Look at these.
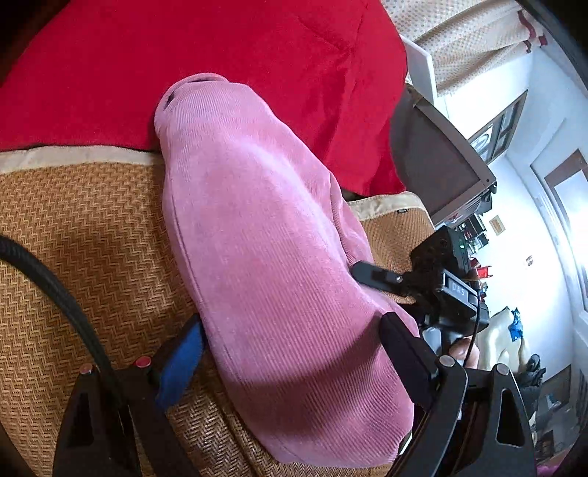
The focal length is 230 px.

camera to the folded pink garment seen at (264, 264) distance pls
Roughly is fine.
4 inches or so.
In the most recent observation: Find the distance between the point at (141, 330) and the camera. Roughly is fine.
Looks like 4 inches.
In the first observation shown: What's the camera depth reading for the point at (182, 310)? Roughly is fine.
That's 5 inches.
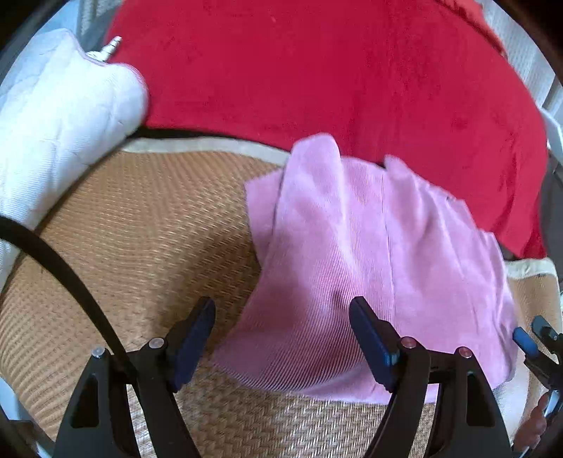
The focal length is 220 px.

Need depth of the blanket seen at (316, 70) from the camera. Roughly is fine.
Roughly 11 inches.
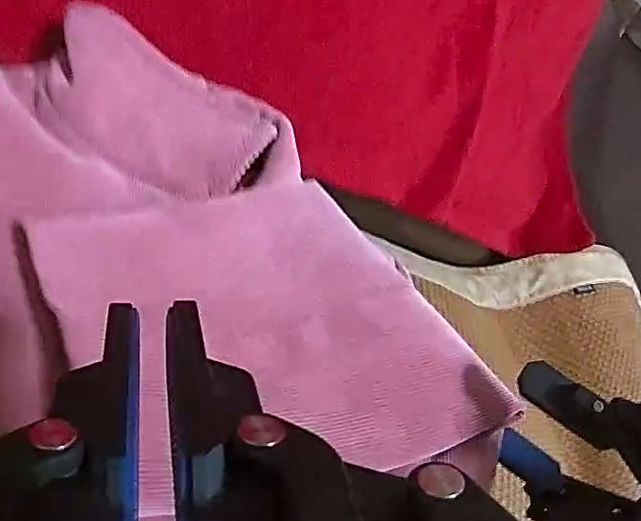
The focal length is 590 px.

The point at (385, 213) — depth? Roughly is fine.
Maybe 18 inches.
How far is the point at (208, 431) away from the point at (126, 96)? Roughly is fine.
It's about 8 inches.
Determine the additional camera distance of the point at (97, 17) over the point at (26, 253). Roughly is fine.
The point at (97, 17) is 2 inches farther back.
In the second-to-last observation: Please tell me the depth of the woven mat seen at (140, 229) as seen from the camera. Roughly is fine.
I'd estimate 7 inches.
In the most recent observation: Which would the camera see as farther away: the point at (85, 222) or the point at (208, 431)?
The point at (85, 222), I'd say.
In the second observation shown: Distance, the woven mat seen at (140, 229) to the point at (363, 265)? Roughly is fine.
Around 8 inches, point to point.
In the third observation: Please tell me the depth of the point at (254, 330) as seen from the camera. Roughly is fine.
Roughly 8 inches.
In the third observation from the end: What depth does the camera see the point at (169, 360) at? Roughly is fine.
I'd say 3 inches.
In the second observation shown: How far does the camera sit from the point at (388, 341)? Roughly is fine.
Roughly 3 inches.
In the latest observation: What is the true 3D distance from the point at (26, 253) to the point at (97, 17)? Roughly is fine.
My estimate is 5 inches.
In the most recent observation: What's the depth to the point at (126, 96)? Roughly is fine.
Depth: 10 inches.
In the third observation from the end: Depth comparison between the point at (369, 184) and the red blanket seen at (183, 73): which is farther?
Farther: the point at (369, 184)
